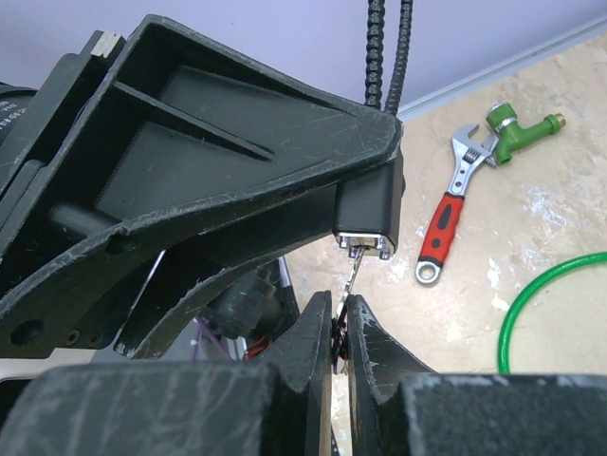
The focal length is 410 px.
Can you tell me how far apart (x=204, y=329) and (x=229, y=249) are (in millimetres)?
478

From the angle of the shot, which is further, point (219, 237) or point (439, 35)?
point (439, 35)

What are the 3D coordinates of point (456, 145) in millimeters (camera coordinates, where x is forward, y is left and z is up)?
(583, -224, 120)

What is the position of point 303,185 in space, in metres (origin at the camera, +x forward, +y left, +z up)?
(0.114, 0.000, 0.012)

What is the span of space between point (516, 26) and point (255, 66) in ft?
2.245

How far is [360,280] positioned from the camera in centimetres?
56.2

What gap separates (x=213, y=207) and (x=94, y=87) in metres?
0.059

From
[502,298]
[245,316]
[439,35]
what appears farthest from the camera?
[439,35]

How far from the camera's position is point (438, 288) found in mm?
519

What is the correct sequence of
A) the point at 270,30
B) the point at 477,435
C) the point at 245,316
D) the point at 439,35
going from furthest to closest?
the point at 439,35, the point at 270,30, the point at 245,316, the point at 477,435

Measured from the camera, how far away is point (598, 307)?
44.0 cm

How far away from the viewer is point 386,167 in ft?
0.381

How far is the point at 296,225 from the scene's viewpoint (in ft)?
0.496

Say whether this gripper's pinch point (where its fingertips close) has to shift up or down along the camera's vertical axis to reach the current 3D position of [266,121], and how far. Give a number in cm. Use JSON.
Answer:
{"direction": "up", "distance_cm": 5.9}

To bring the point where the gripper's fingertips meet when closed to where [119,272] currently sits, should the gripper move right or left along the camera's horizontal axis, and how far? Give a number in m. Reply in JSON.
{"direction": "left", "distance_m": 0.065}

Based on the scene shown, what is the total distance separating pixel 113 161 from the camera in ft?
0.415

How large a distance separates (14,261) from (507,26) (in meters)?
0.734

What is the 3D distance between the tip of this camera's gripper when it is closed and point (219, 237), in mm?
52

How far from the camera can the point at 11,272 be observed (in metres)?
0.112

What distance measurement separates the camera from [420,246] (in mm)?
551

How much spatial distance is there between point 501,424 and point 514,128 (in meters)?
0.610

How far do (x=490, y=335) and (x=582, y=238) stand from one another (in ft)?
0.557

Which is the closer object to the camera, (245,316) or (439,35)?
(245,316)

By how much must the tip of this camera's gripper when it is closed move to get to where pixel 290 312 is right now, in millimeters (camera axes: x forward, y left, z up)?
(429, 30, -89)

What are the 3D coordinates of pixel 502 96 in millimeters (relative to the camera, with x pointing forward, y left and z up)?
(607, -307, 203)

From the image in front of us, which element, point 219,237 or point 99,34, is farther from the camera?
point 219,237

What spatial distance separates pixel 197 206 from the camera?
11.2cm
